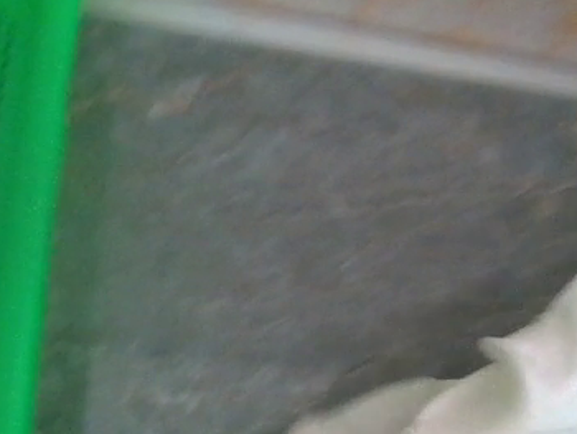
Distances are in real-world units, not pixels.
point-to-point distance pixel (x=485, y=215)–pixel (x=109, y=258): 9 inches
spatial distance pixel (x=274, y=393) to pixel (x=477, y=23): 11 inches
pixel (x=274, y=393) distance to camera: 13 inches
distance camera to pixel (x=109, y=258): 13 inches
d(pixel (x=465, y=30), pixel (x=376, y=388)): 10 inches
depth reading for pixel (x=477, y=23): 18 inches
